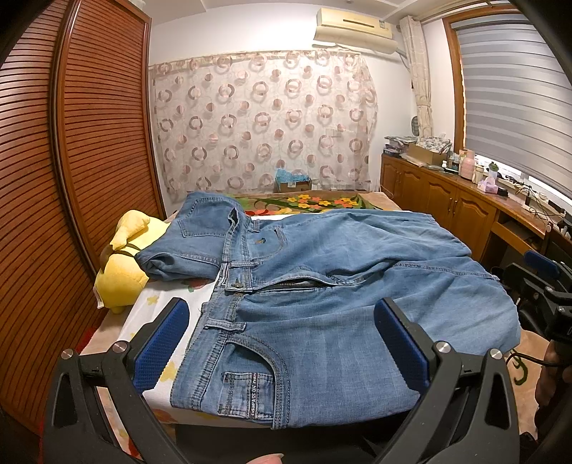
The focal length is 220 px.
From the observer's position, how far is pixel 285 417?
15.4 cm

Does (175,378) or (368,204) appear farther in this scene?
(368,204)

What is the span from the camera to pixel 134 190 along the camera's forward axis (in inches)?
35.65

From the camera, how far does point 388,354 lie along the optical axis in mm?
204

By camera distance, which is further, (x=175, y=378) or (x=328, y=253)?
(x=328, y=253)

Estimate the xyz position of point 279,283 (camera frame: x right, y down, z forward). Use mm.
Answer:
(-1, 60, 303)

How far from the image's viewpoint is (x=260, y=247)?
0.427m

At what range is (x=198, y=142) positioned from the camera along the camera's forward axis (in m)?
1.859

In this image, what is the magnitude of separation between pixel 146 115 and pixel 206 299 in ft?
3.913

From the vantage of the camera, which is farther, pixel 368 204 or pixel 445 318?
pixel 368 204

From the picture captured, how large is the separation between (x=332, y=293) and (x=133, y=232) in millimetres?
627

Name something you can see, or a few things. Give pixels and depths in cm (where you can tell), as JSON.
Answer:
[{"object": "blue denim pants", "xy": [340, 303], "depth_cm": 28.2}, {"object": "bed", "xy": [118, 330]}, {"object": "yellow plush toy", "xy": [122, 275], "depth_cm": 47.3}]

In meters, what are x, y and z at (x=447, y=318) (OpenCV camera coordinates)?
(0.250, 0.116, 0.243)

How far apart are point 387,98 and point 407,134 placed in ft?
1.498

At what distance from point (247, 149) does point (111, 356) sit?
212.1cm

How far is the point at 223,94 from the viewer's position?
1.664 metres

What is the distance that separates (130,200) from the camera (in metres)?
0.874

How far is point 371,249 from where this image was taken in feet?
1.258
